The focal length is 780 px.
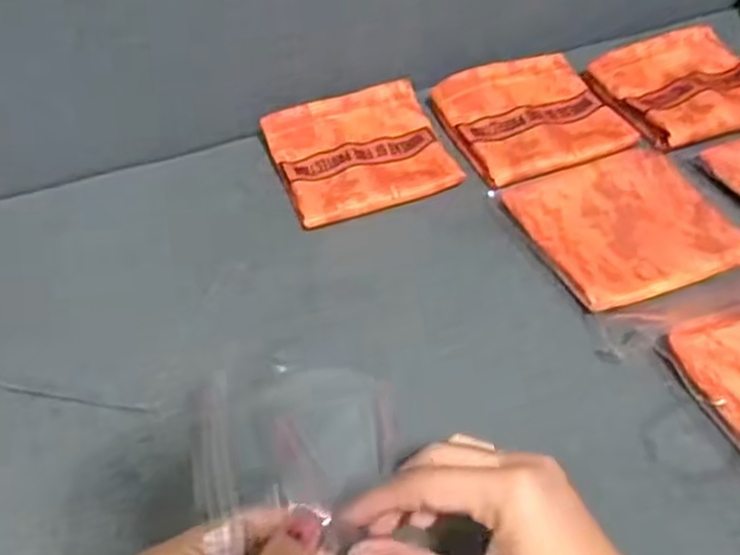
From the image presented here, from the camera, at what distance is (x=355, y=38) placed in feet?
2.50

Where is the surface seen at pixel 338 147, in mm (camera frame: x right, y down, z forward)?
(-24, -100, 600)

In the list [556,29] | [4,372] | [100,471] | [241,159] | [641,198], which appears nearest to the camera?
[100,471]

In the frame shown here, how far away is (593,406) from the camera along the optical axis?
445mm

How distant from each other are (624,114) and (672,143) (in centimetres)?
4.7

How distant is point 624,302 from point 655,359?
0.04 m

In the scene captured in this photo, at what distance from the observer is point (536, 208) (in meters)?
0.55

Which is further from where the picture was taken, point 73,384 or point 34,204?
point 34,204

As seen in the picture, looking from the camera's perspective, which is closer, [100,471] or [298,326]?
[100,471]

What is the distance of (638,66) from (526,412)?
35.5 cm

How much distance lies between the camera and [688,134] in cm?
58.9

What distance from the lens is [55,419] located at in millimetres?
452

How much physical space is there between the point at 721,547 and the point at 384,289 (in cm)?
23.2

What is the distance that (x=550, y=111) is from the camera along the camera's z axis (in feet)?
2.08

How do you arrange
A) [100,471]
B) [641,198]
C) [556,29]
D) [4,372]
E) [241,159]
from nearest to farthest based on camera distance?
[100,471]
[4,372]
[641,198]
[241,159]
[556,29]

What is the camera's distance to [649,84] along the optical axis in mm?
644

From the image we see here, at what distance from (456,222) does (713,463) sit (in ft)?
0.74

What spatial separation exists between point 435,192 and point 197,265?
0.590 ft

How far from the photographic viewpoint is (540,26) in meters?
0.69

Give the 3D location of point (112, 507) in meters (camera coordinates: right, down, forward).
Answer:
(-0.136, 0.121, 0.415)

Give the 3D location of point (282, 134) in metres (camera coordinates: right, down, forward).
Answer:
(-0.069, -0.111, 0.602)

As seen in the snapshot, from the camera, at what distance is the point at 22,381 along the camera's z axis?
1.538 feet

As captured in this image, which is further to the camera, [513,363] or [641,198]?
[641,198]
